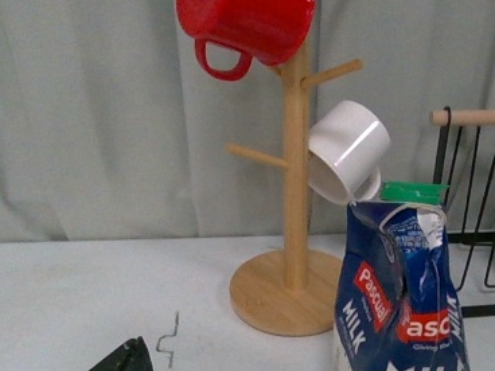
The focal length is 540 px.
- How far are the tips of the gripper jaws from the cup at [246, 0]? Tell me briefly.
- The gap from the gripper tips to the cup at [246, 0] is around 29.0 centimeters.
